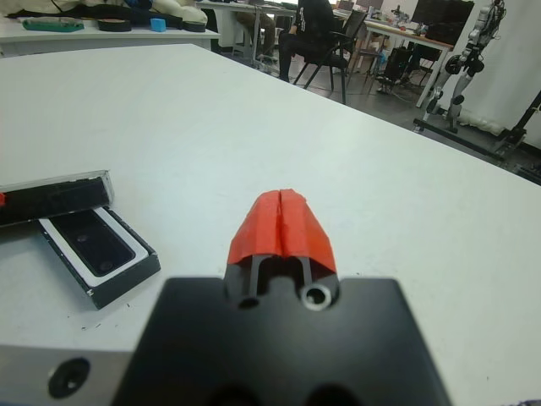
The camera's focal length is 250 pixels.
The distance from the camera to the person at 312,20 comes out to 9.2 ft.
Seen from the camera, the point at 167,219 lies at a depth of 0.8 ft.
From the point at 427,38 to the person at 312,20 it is 5.8 ft.
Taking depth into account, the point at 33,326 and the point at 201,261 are 0.4 ft apart.
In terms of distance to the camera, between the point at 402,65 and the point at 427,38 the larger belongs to the point at 402,65.
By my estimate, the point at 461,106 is 9.8 ft from the camera.
